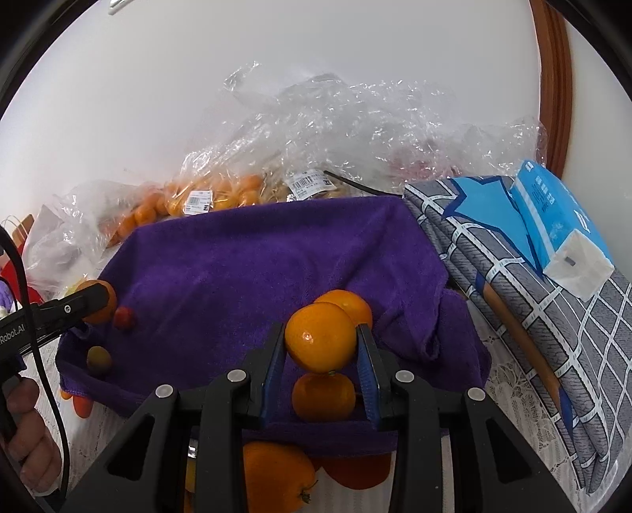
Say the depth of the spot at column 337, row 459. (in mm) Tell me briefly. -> Somewhere near 104 mm.
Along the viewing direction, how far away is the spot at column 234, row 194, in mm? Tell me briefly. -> Maybe 293 mm.
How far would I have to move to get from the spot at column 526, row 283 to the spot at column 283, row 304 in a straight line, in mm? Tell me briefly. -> Roughly 182 mm.
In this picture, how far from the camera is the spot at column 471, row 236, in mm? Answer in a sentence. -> Its depth is about 156 mm.
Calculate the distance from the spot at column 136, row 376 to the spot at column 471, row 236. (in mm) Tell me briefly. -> ~284 mm
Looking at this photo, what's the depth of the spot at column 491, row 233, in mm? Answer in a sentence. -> I'd say 169 mm.
